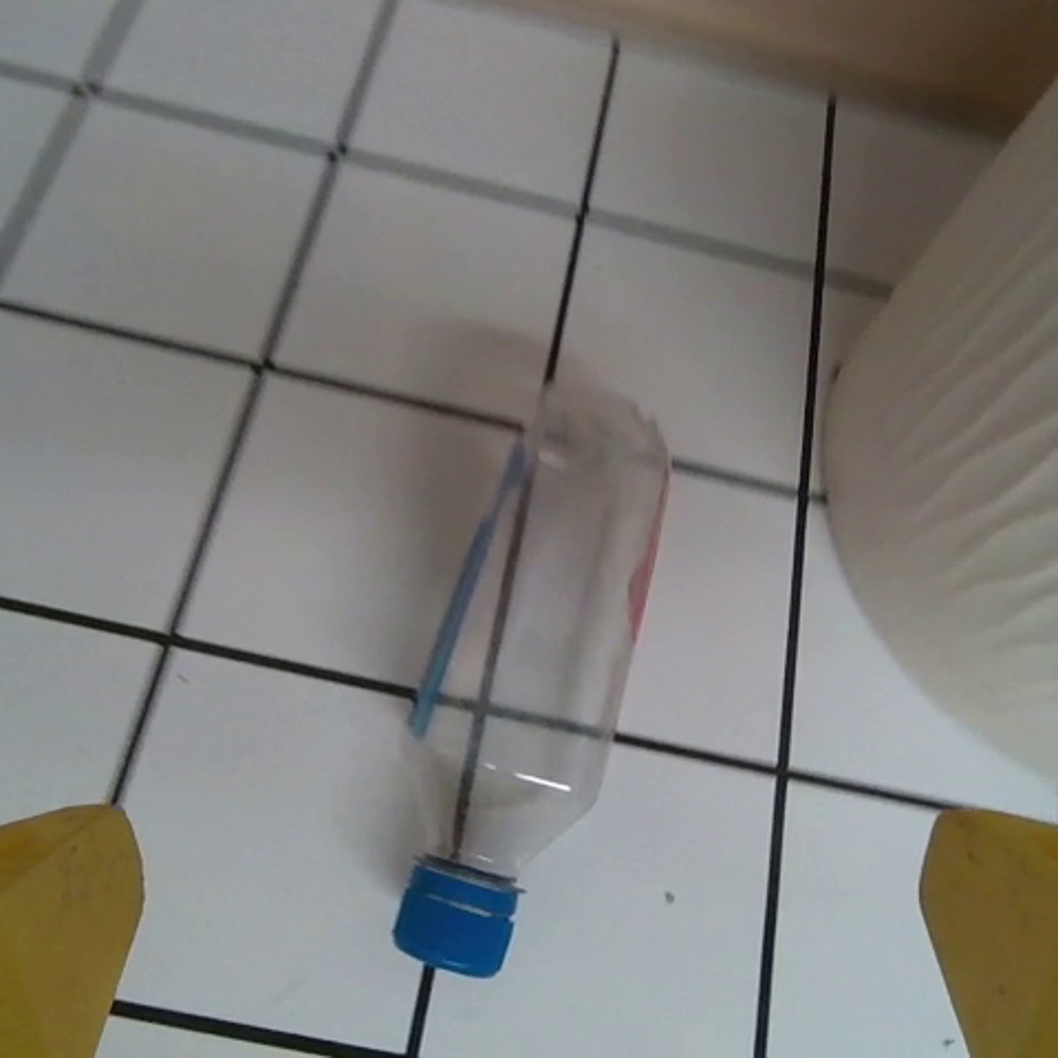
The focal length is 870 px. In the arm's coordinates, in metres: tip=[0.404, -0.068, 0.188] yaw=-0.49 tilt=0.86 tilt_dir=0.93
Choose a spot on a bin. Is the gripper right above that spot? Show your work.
Bin: pixel (1052, 441)
Spot straight below the gripper: (433, 871)
Offset right in the picture ≈ 0.134 m
Offset up in the picture ≈ 0.092 m
Picture right, in the arm's axes = (cos(yaw), sin(yaw)) = (cos(-0.49), sin(-0.49)) = (0.882, -0.471)
Picture up, in the arm's axes = (-sin(yaw), cos(yaw)) = (0.471, 0.882)
Move = offset right × picture right + offset up × picture up = 0.134 × (0.882, -0.471) + 0.092 × (0.471, 0.882) = (0.162, 0.018) m
Target = tip + move = (0.404, -0.068) + (0.162, 0.018) = (0.566, -0.050) m
Distance to move = √(0.162² + 0.018²) = 0.163 m
Lined up (within 0.02 m)? 0.163 ≥ 0.02, so no
